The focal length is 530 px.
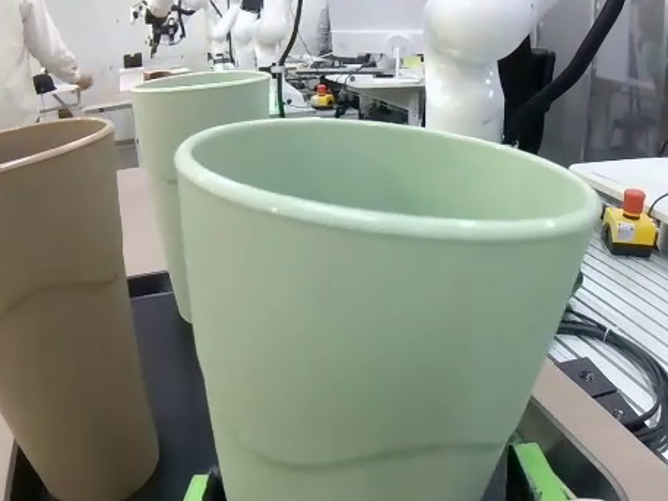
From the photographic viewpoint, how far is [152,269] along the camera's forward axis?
0.44 metres

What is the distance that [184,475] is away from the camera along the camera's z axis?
228 millimetres

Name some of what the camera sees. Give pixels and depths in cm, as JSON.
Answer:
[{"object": "mint cup", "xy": [379, 354], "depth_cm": 6.3}]

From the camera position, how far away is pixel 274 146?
107 millimetres

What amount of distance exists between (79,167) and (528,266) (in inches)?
5.56

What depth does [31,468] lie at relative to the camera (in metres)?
0.21

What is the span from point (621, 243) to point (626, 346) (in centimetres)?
27.7

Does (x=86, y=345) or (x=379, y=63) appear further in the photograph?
(x=379, y=63)

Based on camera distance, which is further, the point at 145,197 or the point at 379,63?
the point at 379,63

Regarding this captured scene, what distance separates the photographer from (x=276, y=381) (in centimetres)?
7.0

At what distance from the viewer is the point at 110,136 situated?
0.555 ft

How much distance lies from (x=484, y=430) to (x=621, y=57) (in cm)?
322.5

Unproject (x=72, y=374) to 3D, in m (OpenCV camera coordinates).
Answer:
(-0.094, 0.043, 0.171)

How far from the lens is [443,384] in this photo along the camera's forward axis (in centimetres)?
6.6

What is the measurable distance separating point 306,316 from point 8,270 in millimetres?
129

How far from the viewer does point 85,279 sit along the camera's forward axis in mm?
164

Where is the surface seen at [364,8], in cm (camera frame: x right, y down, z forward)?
(12.4, -109.2, 221.3)

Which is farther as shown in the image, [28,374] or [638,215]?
[638,215]
